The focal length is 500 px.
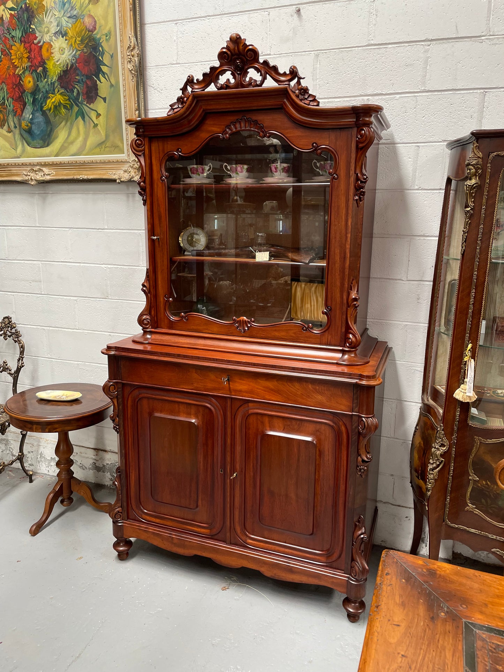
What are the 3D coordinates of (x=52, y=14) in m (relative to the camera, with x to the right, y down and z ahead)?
(-1.00, -1.60, 2.48)

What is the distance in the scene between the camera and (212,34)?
2.29 meters

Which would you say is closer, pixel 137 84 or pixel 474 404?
pixel 474 404

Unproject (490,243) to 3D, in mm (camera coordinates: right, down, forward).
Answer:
(788, -305, 1646)

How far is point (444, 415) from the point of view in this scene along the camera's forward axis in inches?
71.2

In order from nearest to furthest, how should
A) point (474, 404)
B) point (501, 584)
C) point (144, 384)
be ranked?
point (501, 584) → point (474, 404) → point (144, 384)

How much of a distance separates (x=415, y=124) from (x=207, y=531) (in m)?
1.93

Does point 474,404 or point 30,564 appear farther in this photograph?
point 30,564

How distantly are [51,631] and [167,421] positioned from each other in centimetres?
90

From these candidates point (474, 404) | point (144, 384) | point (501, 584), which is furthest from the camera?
point (144, 384)

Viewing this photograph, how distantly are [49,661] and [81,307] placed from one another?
5.60 ft

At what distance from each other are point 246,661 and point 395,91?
7.49ft

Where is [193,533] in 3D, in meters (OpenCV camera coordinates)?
(-0.25, 0.86, 2.16)

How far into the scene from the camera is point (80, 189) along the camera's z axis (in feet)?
8.80

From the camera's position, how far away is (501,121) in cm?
196

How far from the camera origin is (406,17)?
2.00m

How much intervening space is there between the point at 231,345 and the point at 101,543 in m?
1.27

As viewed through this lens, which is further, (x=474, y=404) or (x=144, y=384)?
(x=144, y=384)

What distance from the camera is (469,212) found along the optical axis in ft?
5.41

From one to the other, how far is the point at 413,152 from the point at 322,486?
1.42 metres

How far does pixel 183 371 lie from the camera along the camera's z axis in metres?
2.02

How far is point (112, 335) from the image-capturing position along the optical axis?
279cm

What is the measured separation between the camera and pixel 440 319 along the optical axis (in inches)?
79.0
